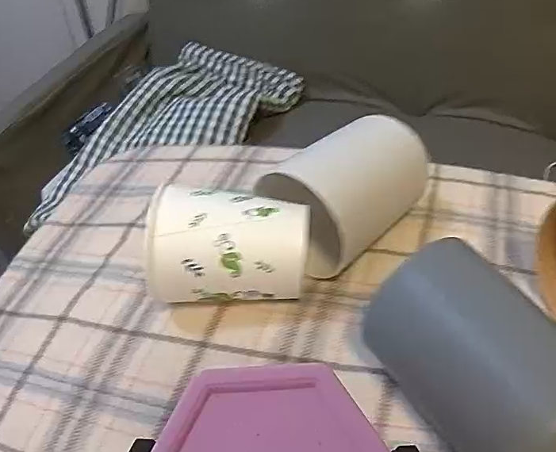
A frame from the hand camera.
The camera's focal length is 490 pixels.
Figure out whether the surface at column 222, row 240 or the surface at column 198, row 183 is nearer the camera.
Answer: The surface at column 222, row 240.
Please identify which of the surface at column 168, row 81 and the surface at column 33, row 17 is nearest the camera.
Answer: The surface at column 168, row 81.
Depth reading at the surface at column 154, row 29?
Answer: About 101.2 cm.
How far is the surface at column 162, row 181 from where the picture was taken?
Answer: About 39.4 cm.
Would you say the surface at column 264, row 439 lies more than 5 cm from where the camera is?
Answer: Yes.
